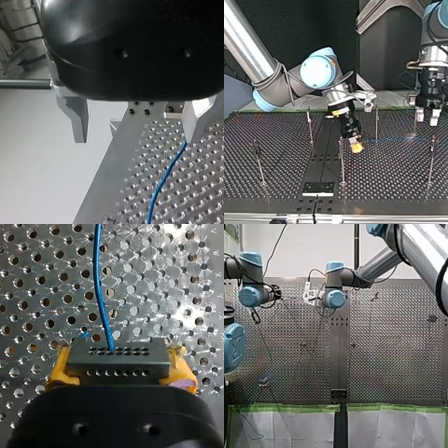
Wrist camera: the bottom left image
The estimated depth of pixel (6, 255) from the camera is 250 mm.
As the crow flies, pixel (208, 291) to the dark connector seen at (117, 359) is 180 mm.
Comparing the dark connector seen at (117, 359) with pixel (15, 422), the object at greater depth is pixel (15, 422).
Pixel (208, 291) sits 265 mm from the camera.
